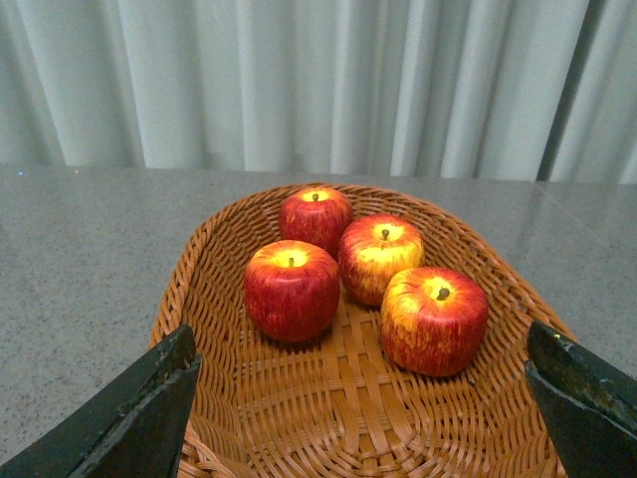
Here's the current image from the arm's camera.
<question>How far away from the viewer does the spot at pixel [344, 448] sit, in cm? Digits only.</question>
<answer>22.5</answer>
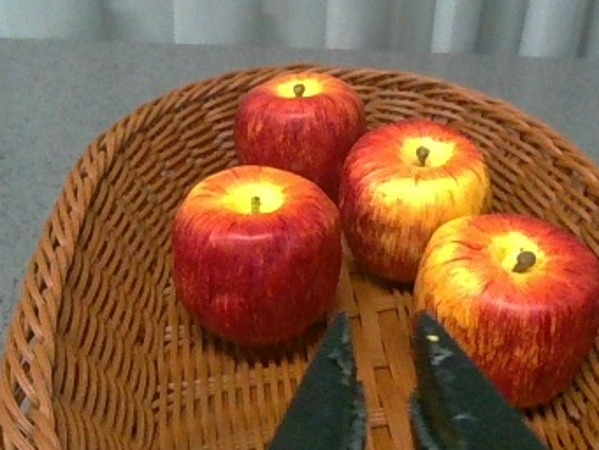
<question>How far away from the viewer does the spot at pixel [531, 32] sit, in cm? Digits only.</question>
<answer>64.0</answer>
